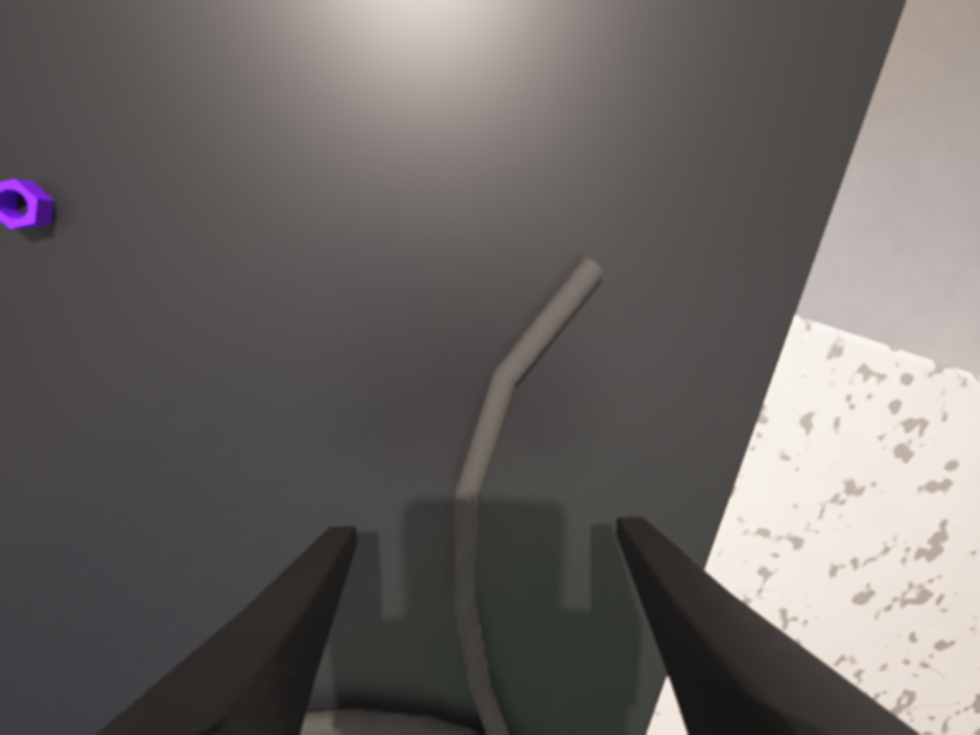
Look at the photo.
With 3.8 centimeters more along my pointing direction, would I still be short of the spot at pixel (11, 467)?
No
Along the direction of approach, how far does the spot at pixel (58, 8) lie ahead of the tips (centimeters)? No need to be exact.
~2 centimeters
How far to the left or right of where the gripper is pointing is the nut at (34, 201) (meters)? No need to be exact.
Left by 0.10 meters
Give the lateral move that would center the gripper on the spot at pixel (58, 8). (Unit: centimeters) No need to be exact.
Left by 9 centimeters
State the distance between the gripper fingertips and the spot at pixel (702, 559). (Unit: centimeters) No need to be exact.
~8 centimeters
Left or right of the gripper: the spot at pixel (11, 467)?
Left
